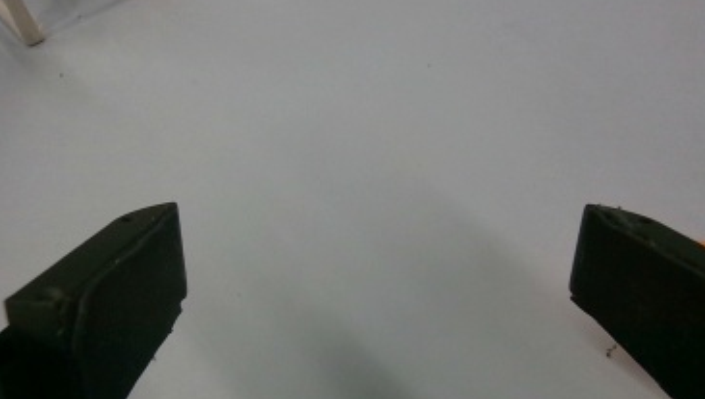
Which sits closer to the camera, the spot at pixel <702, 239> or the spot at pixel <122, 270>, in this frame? The spot at pixel <122, 270>.
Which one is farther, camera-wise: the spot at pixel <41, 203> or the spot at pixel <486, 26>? The spot at pixel <486, 26>.
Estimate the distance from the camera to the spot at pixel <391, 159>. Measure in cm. 20.7 centimeters.
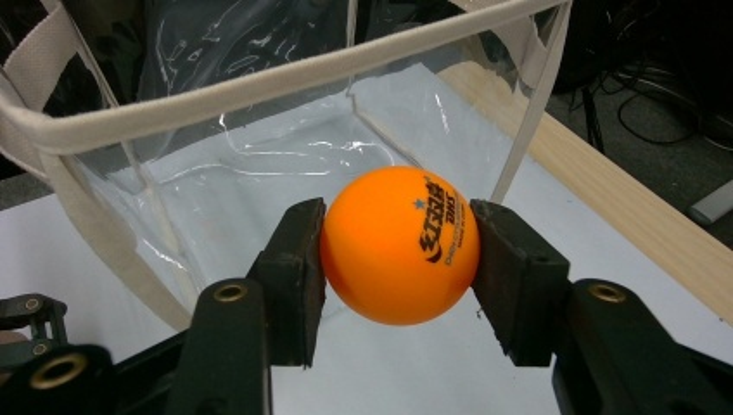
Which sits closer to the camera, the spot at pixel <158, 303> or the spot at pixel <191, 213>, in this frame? The spot at pixel <158, 303>.
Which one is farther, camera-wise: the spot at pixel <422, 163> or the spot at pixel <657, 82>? The spot at pixel <657, 82>.
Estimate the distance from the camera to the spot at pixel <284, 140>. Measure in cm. 39.7 centimeters.
